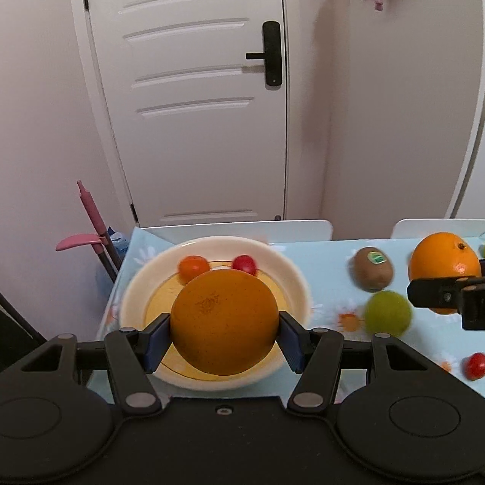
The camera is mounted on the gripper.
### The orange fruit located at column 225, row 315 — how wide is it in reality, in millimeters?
53 mm.

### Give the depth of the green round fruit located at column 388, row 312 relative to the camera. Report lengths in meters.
0.247 m.

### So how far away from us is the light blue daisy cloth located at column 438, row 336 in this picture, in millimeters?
259 mm.

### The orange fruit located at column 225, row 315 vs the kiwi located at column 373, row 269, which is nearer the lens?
The orange fruit.

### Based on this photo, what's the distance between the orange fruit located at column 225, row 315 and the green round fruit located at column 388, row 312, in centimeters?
20.6 cm.

